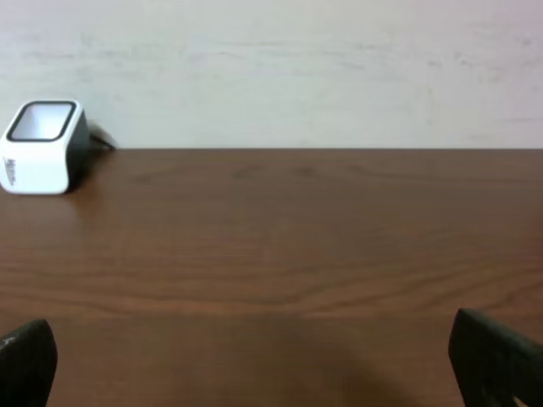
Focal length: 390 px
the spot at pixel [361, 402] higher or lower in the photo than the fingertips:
Lower.
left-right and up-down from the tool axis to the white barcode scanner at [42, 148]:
24.0 cm left / 5.6 cm down.
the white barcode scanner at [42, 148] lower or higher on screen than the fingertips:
Higher.
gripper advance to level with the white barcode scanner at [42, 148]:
37.4 cm.
